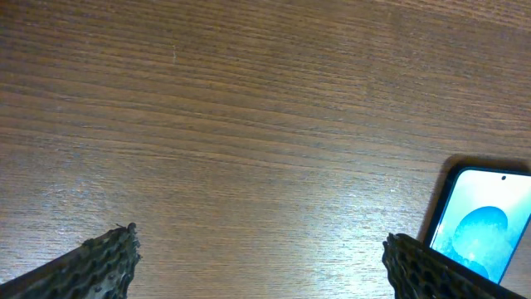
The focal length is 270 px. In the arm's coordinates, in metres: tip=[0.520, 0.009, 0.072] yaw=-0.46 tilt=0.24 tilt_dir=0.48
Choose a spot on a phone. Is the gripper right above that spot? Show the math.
Phone: at (482, 216)
Going straight down, the gripper lands at: (246, 168)
Gap right in the picture: about 0.178 m
Gap up in the picture: about -0.041 m
Picture right, in the arm's axes = (cos(yaw), sin(yaw)) = (cos(-0.46), sin(-0.46)) = (0.896, -0.444)
Picture up, in the arm's axes = (-sin(yaw), cos(yaw)) = (0.444, 0.896)
Move = gap right * picture right + gap up * picture up = 0.178 * (0.896, -0.444) + (-0.041) * (0.444, 0.896) = (0.141, -0.116) m
Target = tip + move = (0.520, 0.009) + (0.141, -0.116) = (0.661, -0.107) m
Length of the move = sqrt(0.141^2 + (-0.116)^2) = 0.183 m
Lined up (within 0.02 m)? 0.183 >= 0.02, so no
